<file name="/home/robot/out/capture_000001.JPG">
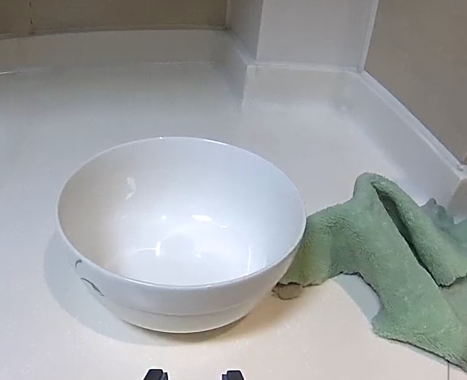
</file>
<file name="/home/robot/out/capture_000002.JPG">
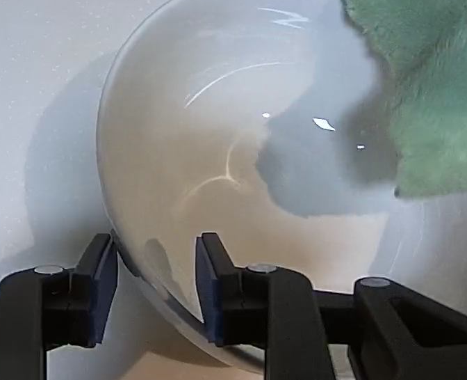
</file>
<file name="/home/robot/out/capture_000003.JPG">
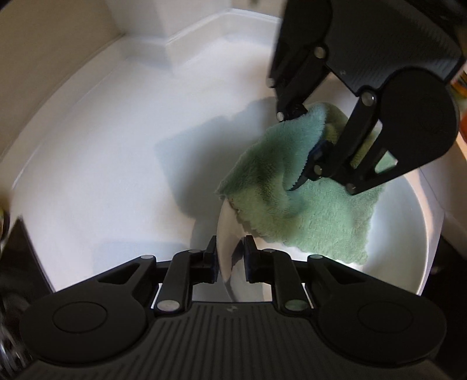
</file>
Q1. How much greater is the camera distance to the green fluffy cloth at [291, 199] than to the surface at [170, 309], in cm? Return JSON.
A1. {"result_cm": 9.3}

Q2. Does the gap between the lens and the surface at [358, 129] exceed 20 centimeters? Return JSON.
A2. {"result": false}

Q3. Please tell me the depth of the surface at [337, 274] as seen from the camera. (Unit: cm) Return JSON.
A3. {"result_cm": 7.1}

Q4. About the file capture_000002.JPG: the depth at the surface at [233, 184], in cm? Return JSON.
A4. {"result_cm": 20.0}

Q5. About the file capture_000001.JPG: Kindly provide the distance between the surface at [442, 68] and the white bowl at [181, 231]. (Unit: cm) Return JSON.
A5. {"result_cm": 37.9}

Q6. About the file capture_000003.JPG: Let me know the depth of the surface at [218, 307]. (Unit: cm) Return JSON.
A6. {"result_cm": 5.5}

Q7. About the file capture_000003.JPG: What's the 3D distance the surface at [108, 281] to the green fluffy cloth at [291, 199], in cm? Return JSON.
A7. {"result_cm": 13.8}

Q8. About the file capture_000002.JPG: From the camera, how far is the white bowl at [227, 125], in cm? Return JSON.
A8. {"result_cm": 19.8}

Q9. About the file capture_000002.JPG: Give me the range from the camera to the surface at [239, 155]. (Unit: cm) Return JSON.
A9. {"result_cm": 20.2}

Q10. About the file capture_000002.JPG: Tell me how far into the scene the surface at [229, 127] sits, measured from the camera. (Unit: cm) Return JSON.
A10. {"result_cm": 19.9}

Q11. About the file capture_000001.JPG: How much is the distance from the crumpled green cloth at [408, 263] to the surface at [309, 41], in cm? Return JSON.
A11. {"result_cm": 36.9}

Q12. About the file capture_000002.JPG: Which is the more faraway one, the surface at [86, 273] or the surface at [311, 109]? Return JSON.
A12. {"result": "surface at [311, 109]"}

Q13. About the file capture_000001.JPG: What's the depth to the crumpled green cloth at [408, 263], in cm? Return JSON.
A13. {"result_cm": 27.7}

